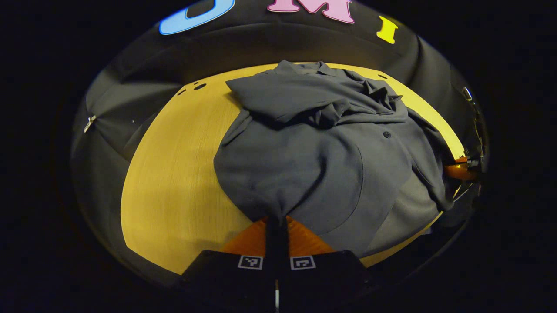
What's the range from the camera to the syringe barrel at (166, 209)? The camera can't see the syringe barrel from here.
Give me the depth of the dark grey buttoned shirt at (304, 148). 18.4 cm
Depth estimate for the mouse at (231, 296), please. I don't see the mouse anywhere in the frame.
